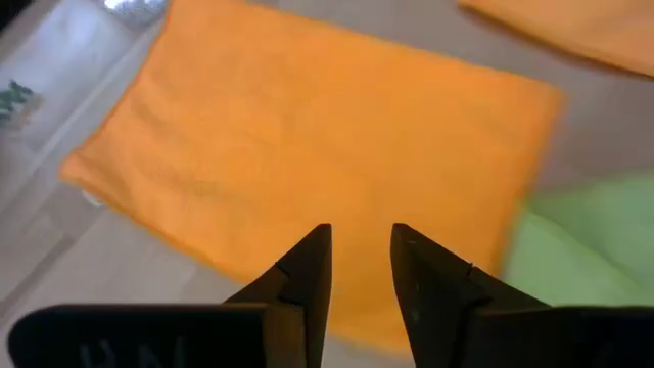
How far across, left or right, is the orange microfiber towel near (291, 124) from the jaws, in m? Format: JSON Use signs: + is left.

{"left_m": 0.038}

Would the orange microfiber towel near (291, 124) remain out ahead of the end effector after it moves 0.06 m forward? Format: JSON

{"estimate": true}

